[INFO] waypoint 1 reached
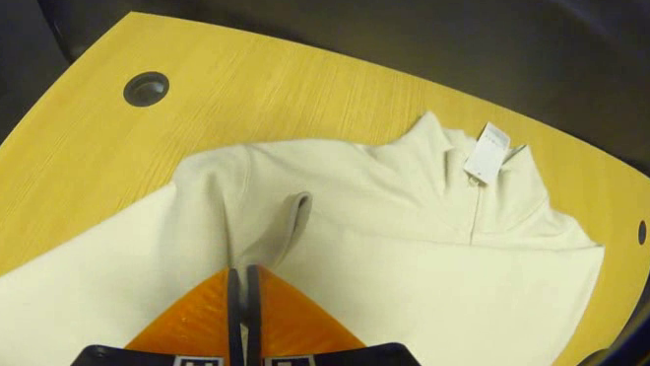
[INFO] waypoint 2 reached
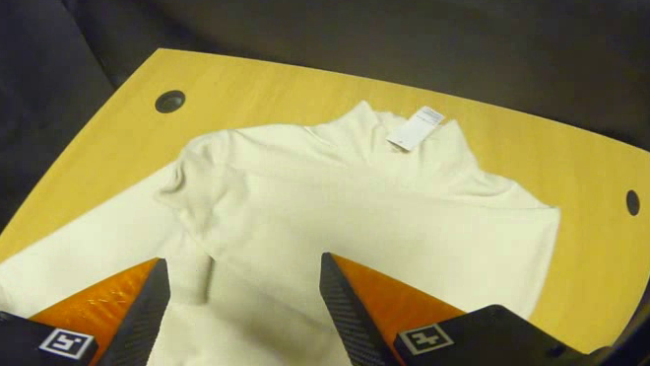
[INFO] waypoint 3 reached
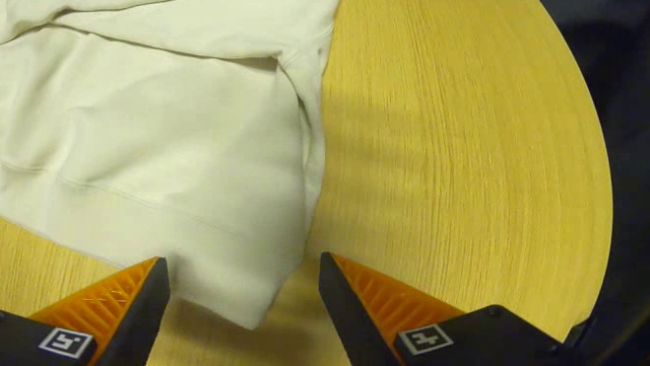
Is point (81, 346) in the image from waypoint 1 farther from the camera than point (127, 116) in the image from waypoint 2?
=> No.
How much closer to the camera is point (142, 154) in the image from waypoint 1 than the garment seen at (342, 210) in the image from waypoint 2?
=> 0.093 m.
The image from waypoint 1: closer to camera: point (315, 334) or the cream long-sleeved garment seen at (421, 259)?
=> Point (315, 334).
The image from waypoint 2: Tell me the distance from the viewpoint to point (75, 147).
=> About 0.405 m.
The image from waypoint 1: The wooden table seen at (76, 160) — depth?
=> About 0.237 m.
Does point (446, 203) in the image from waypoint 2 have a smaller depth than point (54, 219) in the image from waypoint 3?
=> No.
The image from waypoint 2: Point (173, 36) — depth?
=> About 0.497 m.
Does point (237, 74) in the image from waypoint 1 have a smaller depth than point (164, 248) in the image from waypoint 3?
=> No.
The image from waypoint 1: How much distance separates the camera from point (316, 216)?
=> About 0.242 m.
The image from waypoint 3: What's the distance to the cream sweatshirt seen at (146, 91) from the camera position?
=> About 0.197 m.
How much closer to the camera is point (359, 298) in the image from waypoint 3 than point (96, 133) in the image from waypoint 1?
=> 0.133 m.
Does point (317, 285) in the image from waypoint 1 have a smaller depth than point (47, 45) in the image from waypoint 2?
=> Yes.
